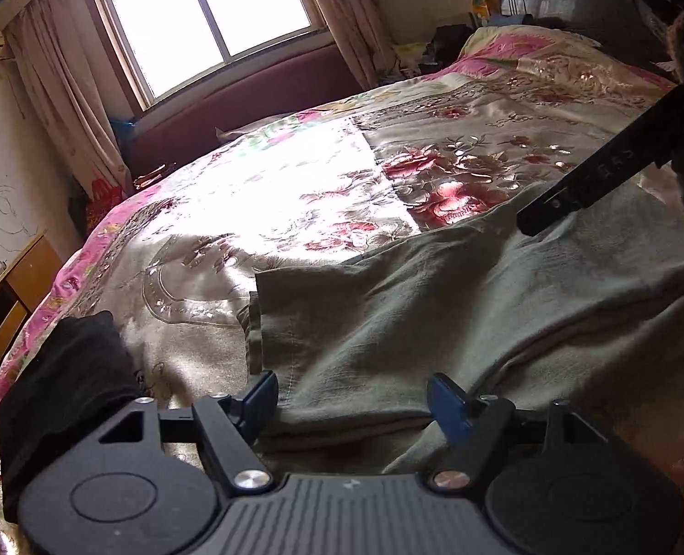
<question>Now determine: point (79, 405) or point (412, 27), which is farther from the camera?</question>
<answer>Point (412, 27)</answer>
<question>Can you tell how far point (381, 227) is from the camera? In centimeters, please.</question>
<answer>Around 33.8 centimeters</answer>
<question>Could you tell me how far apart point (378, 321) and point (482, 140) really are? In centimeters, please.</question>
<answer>Around 42.0 centimeters</answer>
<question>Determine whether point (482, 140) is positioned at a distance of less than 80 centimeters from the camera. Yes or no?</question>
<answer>Yes</answer>
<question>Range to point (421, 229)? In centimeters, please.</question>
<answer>Around 31.4 centimeters</answer>
